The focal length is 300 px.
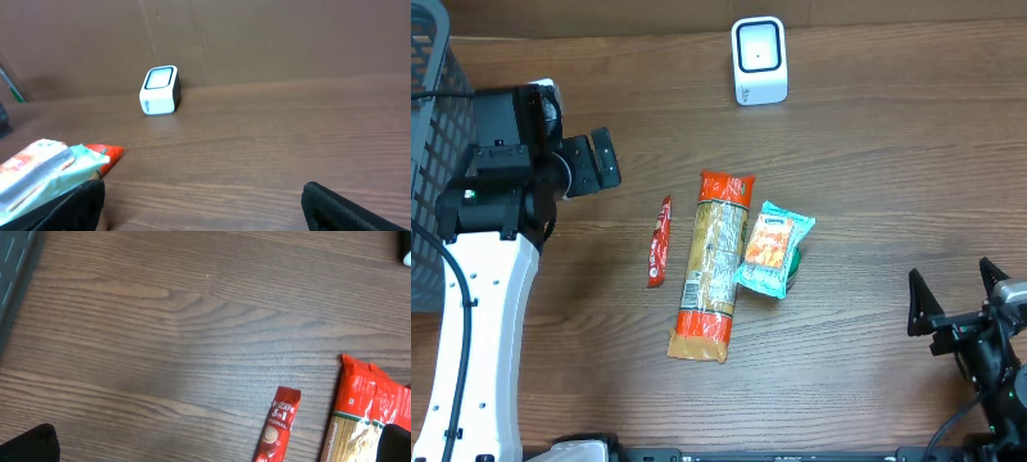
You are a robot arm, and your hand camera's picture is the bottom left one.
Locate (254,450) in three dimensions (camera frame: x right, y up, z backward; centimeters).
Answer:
(5.2, -11.0, -32.4)

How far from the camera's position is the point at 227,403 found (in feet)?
1.090

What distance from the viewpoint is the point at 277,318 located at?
13.83 inches

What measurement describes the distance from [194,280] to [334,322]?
17.3cm

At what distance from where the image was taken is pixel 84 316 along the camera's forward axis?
1.133ft

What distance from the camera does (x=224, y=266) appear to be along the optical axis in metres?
0.361

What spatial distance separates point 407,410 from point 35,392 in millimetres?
395

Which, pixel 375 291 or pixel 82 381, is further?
pixel 375 291

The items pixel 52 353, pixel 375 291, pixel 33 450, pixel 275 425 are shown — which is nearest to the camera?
pixel 33 450

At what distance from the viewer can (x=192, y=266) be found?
36.0 cm

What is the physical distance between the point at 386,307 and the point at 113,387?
1.093 feet

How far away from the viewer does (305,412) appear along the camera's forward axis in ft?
1.091

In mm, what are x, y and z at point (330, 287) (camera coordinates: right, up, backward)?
(152, 72, -360)

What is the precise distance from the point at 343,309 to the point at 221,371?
0.165m

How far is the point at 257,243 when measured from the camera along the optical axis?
368mm

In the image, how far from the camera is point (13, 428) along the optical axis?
12.66 inches

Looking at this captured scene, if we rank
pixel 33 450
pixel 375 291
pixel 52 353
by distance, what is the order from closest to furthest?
pixel 33 450 → pixel 52 353 → pixel 375 291

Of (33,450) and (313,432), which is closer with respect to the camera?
(33,450)

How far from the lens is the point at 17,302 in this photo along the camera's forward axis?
1.110 ft

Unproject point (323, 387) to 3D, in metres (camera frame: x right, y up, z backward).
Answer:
(0.132, -0.046, -0.338)

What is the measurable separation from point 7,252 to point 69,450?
0.209 m

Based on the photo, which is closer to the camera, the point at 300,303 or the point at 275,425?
the point at 275,425

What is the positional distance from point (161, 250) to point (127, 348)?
0.125 m
